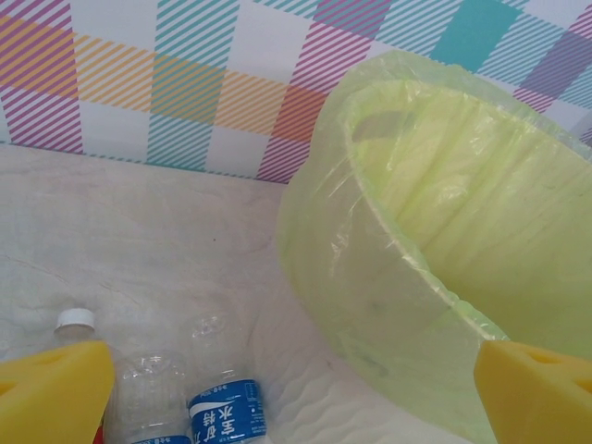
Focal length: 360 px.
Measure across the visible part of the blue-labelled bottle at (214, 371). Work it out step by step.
Actual size ≈ 6.0 cm
Edges: (187, 376), (250, 366)
Size in the image = sqrt((250 - 187)^2 + (376 - 366)^2) = 64 px
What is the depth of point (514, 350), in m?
0.082
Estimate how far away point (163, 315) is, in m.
0.404
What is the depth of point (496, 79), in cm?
54.0
